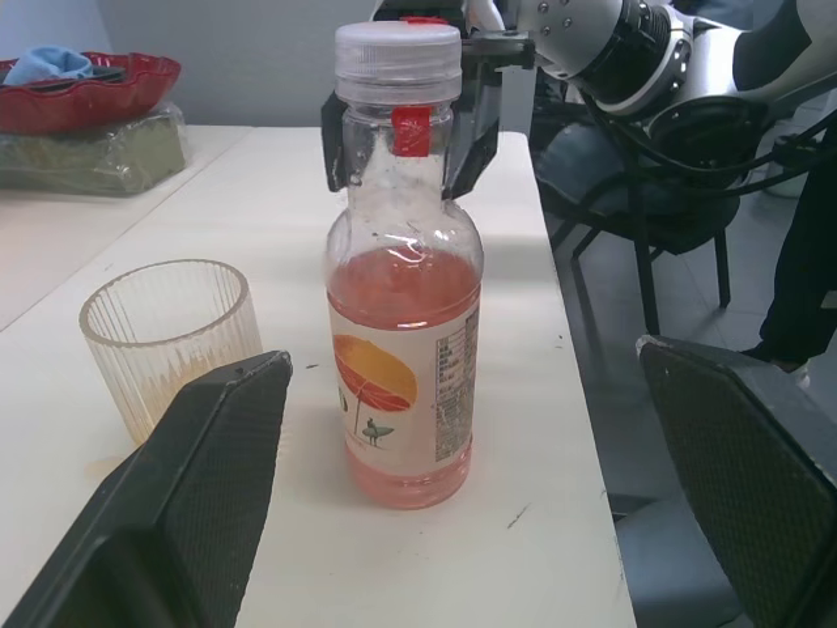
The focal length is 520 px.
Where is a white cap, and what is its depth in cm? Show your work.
Location: (394, 64)
Opposite edges: (336, 63), (461, 63)
Apparent size = 461 − 336 = 125 px
Real size ≈ 3.6 cm
Depth = focal length × real size / apparent size = 520 × 3.6 / 125 = 15.0 cm
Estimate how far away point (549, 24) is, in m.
0.28
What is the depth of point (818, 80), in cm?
26.6
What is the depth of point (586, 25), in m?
0.28
